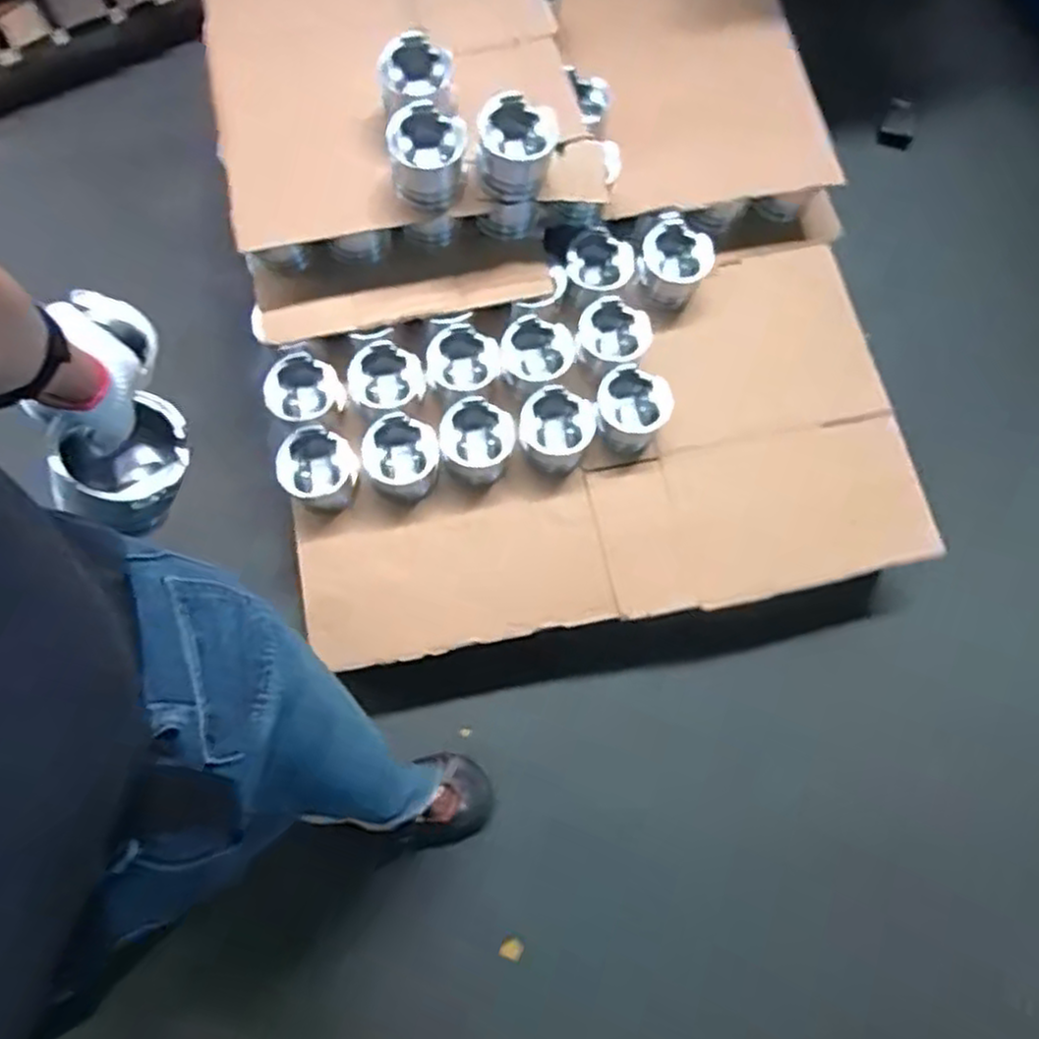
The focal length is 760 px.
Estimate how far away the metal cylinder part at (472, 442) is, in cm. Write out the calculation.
Edges: (476, 397), (476, 487)
Physical span ≈ 14.3 cm
Apparent span = 487 - 397 = 90 px
Distance from the camera = focal length * physical span / apparent span = 760 * 14.3 / 90 = 120.8 cm
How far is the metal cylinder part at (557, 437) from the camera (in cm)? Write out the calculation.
Edges: (557, 385), (557, 477)
Physical span ≈ 14.7 cm
Apparent span = 477 - 385 = 92 px
Distance from the camera = focal length * physical span / apparent span = 760 * 14.7 / 92 = 121.4 cm
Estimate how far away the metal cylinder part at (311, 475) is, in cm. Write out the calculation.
Edges: (317, 425), (317, 513)
Physical span ≈ 13.7 cm
Apparent span = 513 - 425 = 88 px
Distance from the camera = focal length * physical span / apparent span = 760 * 13.7 / 88 = 118.3 cm
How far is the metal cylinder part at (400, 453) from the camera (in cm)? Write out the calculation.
Edges: (400, 412), (400, 504)
Physical span ≈ 14.5 cm
Apparent span = 504 - 412 = 92 px
Distance from the camera = focal length * physical span / apparent span = 760 * 14.5 / 92 = 119.8 cm
